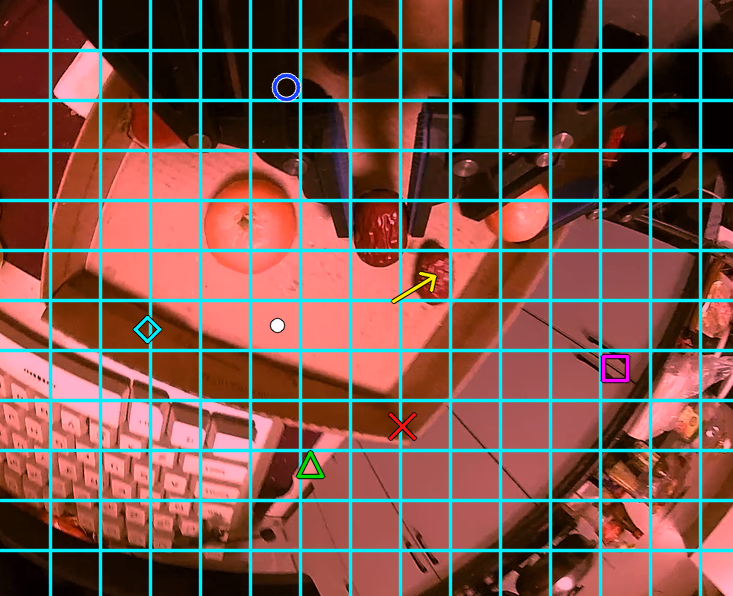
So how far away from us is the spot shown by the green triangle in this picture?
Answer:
~123 cm
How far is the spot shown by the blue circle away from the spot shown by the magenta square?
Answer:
~83 cm
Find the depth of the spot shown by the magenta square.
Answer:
~57 cm
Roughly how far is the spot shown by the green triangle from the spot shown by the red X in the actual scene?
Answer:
~127 cm
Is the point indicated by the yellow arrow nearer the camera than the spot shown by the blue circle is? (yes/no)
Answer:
no
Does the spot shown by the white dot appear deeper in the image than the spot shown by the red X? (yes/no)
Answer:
no
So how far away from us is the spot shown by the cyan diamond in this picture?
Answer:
~11 cm
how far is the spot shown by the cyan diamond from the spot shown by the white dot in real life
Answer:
~6 cm
